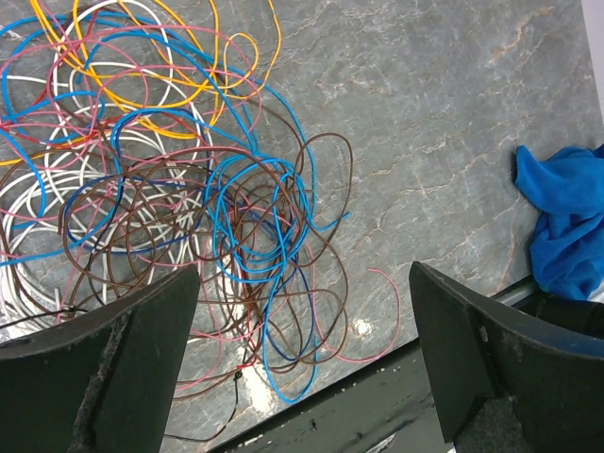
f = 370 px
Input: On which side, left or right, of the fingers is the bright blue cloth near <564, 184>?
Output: right
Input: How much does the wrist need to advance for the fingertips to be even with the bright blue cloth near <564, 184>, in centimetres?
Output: 24.1
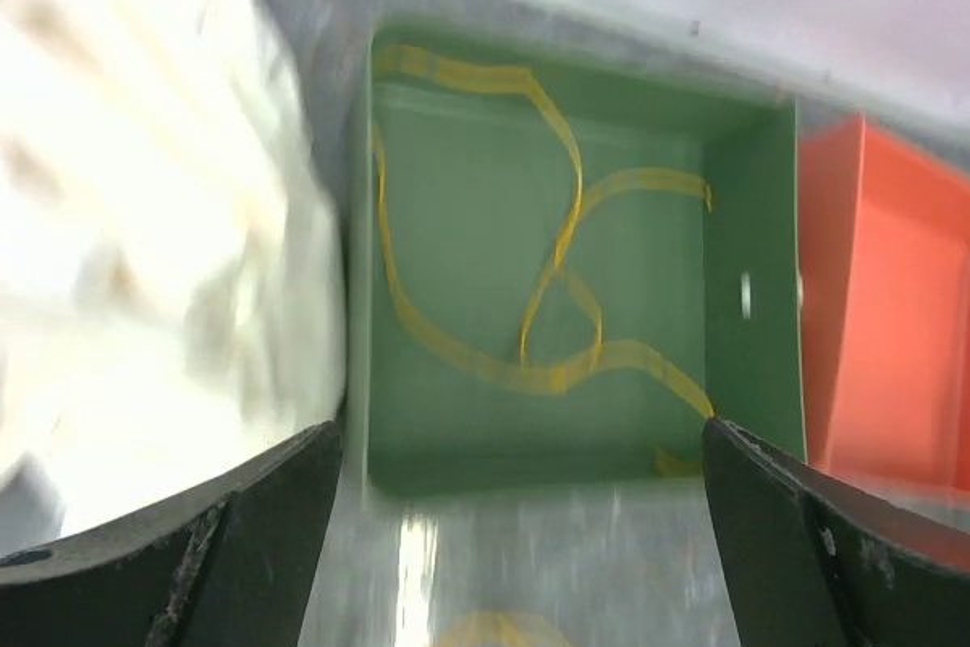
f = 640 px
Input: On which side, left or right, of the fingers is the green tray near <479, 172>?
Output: left
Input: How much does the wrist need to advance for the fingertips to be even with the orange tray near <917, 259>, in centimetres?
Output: 23.4
